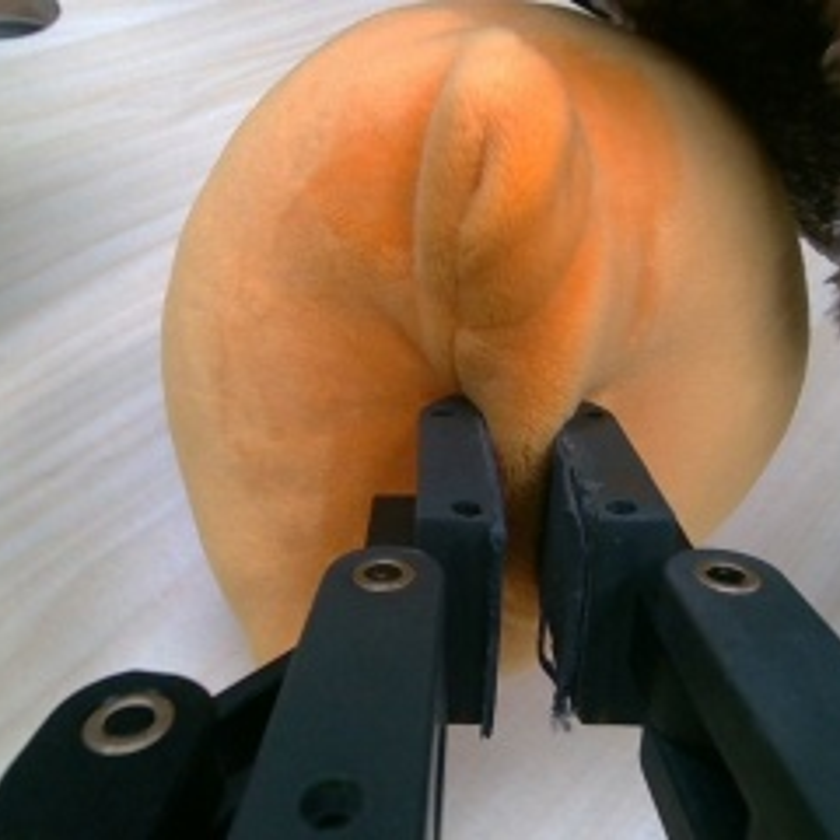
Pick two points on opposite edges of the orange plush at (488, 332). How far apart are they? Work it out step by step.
Actual size ≈ 10.1 cm
Edge pixels: (166, 332), (806, 332)
Apparent size = 806 − 166 = 640 px
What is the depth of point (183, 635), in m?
0.18
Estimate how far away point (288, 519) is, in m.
0.11
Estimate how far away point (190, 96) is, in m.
0.30
